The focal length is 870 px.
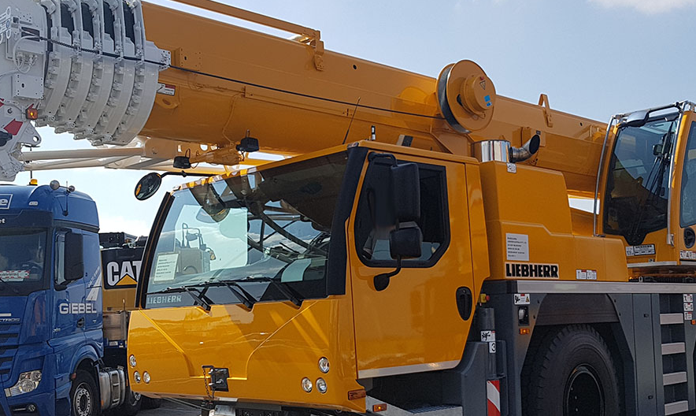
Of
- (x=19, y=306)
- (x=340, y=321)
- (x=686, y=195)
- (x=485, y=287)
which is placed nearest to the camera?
(x=340, y=321)

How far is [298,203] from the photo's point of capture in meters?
5.90

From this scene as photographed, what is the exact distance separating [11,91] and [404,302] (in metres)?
2.78

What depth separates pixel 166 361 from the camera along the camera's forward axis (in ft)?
20.5

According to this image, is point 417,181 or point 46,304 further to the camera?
point 46,304

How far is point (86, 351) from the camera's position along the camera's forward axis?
12.2 meters

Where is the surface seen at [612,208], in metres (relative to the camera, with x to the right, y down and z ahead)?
(2.77, 0.00, 9.05)

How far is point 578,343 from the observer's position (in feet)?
21.9

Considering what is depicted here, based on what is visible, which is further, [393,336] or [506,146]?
[506,146]

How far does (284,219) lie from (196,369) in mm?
1212

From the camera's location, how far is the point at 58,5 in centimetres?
556

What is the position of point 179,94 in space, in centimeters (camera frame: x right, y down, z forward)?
(-117, -79, 606)

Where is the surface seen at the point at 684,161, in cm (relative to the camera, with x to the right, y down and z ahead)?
(342, -48, 876)

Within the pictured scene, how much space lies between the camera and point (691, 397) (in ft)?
26.5

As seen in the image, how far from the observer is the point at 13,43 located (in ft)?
17.7

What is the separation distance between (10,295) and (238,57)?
20.2 feet

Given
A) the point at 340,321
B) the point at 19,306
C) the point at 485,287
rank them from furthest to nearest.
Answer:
the point at 19,306
the point at 485,287
the point at 340,321

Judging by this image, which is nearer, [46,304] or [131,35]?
[131,35]

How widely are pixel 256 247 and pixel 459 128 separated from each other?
2.36m

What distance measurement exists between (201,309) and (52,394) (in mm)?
6055

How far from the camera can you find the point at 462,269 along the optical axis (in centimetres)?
609

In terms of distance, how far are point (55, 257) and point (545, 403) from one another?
24.1 ft

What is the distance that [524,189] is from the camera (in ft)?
22.3
